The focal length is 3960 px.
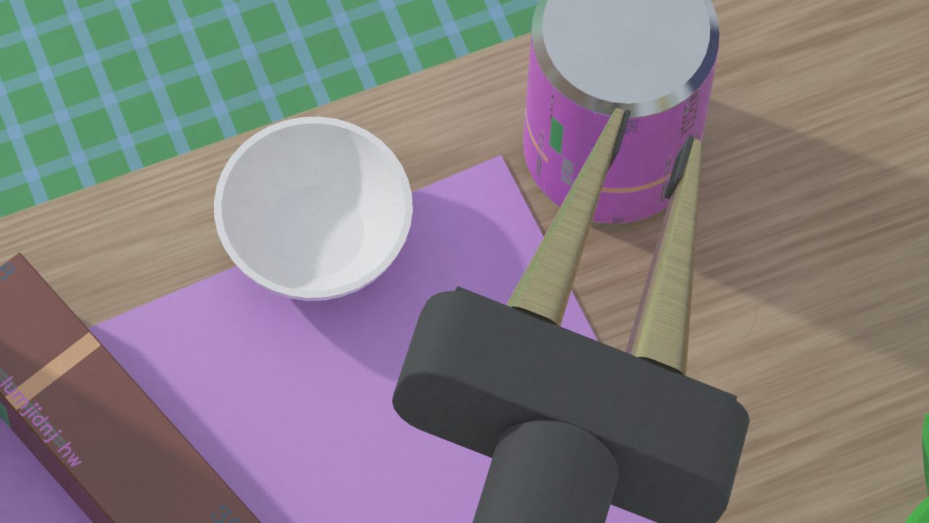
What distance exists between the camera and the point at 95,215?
5.375 ft

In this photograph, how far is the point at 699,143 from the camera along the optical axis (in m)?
1.48

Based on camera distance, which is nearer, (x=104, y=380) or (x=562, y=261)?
(x=562, y=261)

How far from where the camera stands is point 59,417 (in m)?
1.56

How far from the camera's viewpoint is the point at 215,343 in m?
1.61

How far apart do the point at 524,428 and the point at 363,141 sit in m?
0.27

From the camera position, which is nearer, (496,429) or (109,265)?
(496,429)

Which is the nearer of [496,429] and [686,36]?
[496,429]

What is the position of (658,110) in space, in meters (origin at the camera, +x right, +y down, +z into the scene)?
(0.076, -0.059, 1.544)

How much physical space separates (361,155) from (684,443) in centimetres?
28.3

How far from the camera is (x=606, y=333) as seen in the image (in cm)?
162.2

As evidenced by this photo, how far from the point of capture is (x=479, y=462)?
62.83 inches

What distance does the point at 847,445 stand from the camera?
1.60m

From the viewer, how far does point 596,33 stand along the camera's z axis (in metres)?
1.55

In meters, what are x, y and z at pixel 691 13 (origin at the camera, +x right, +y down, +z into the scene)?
(0.089, -0.098, 1.558)

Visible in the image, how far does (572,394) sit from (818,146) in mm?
301

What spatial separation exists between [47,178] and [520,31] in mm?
323
